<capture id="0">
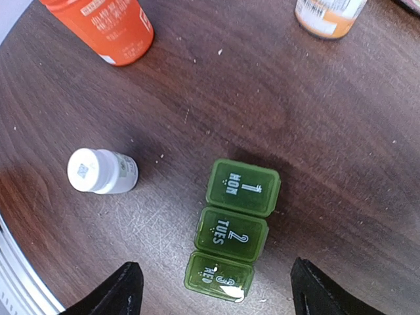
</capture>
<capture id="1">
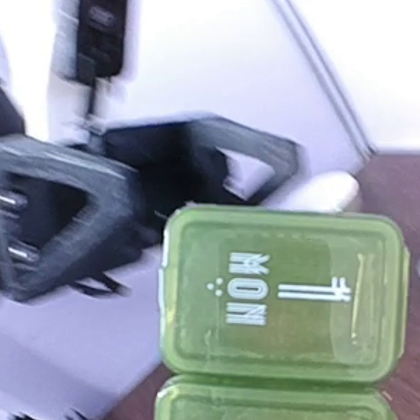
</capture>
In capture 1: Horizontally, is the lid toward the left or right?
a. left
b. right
b
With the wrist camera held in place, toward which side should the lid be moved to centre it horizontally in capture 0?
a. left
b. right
b
